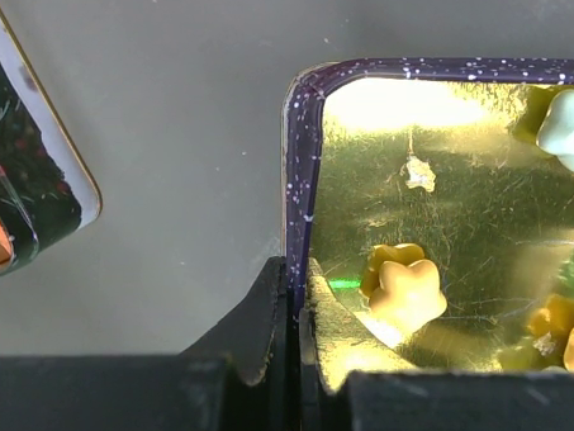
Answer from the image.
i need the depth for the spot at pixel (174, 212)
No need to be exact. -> roughly 23 centimetres
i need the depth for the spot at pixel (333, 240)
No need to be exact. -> roughly 16 centimetres
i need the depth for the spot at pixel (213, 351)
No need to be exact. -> roughly 8 centimetres
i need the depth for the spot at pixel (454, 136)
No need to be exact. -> roughly 15 centimetres
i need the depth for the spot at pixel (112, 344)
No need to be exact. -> roughly 27 centimetres
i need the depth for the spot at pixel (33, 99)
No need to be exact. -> roughly 22 centimetres
